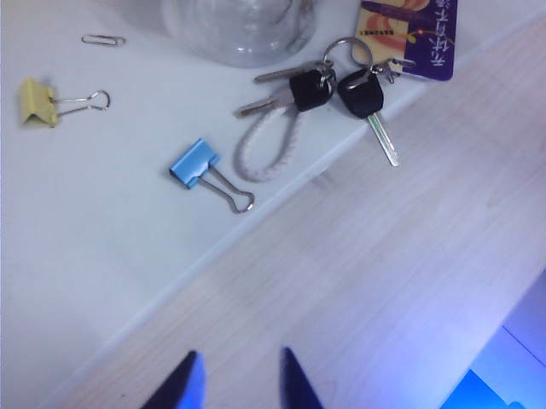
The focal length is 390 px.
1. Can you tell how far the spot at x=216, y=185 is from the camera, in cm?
21.8
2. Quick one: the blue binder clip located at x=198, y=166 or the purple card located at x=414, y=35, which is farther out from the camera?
purple card
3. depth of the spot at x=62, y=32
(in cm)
24.8
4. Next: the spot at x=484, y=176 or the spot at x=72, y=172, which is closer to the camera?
spot at x=72, y=172
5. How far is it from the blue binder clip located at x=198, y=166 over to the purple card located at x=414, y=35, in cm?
17.3
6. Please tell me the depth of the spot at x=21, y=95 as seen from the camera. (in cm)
21.9
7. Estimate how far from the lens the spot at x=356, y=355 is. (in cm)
24.8
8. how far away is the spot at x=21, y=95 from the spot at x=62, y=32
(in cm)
5.7
